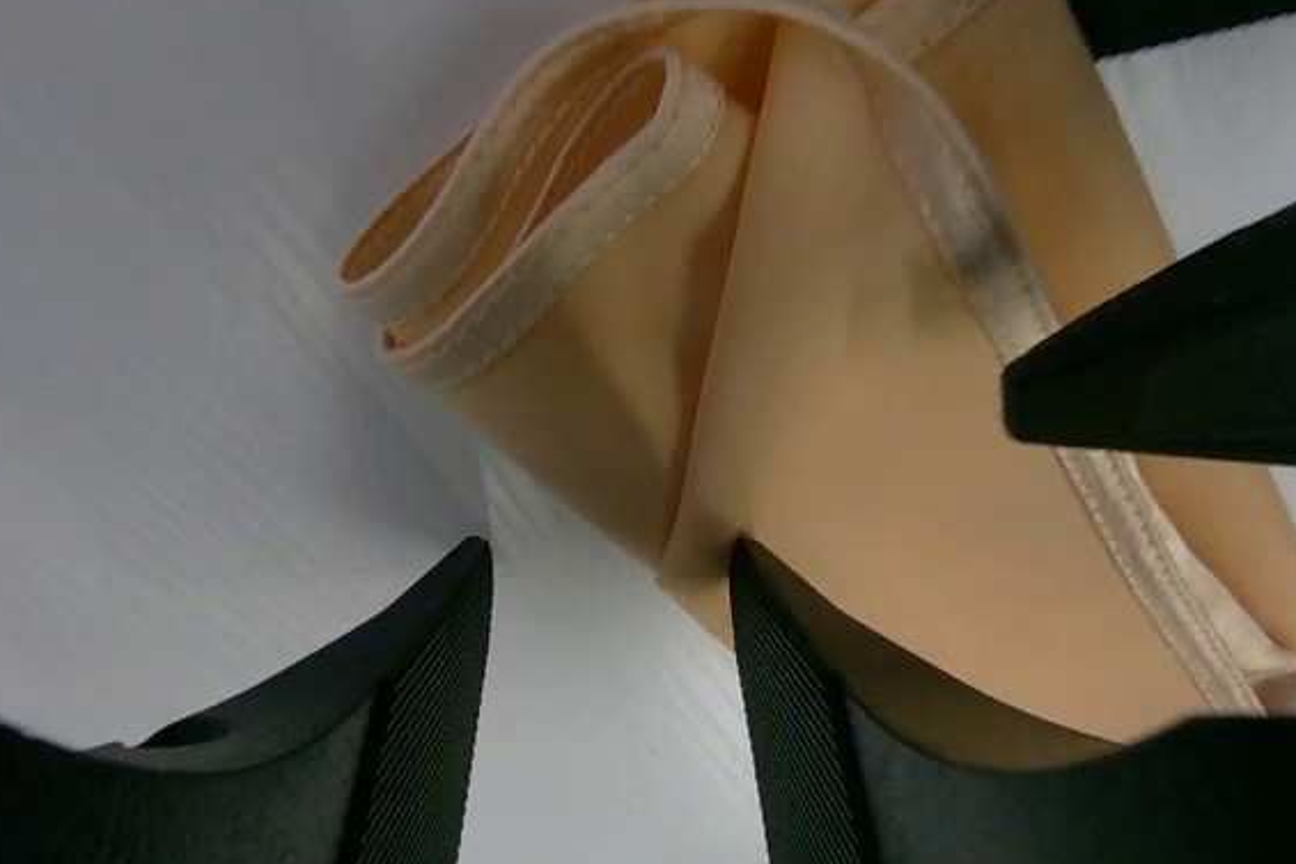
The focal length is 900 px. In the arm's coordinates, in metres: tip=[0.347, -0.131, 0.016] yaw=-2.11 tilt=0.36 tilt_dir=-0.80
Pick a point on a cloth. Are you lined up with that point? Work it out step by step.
Cloth: pixel (856, 404)
Spot straight below the gripper: (605, 543)
Error right in the picture ≈ 0.034 m
Error up in the picture ≈ 0.033 m
Picture right, in the arm's axes = (cos(yaw), sin(yaw)) = (cos(-2.11), sin(-2.11)) = (-0.513, -0.858)
Picture up, in the arm's axes = (-sin(yaw), cos(yaw)) = (0.858, -0.513)
Move = error right · picture right + error up · picture up = 0.034 · (-0.513, -0.858) + 0.033 · (0.858, -0.513) = (0.011, -0.046) m
New position = tip + move = (0.347, -0.131) + (0.011, -0.046) = (0.358, -0.177) m
Length of the move = √(0.011² + (-0.046)²) = 0.047 m
Lined up (within 0.02 m)? 0.047 ≥ 0.02, so no
